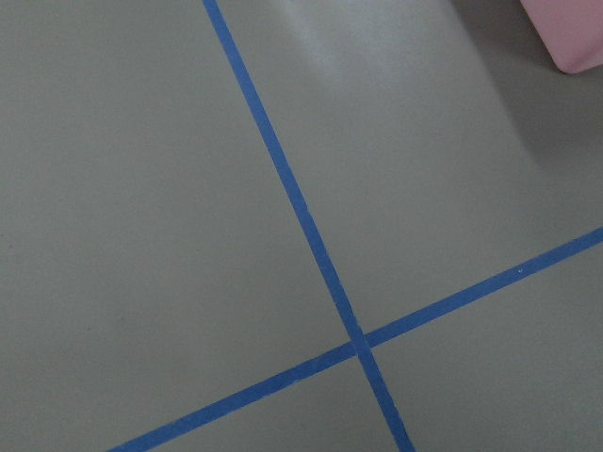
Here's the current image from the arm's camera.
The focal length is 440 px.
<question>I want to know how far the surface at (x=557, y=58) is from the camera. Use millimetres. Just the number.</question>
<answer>352</answer>
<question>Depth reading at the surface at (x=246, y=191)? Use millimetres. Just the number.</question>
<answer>323</answer>
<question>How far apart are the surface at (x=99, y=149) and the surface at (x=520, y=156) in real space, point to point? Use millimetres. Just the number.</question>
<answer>319</answer>
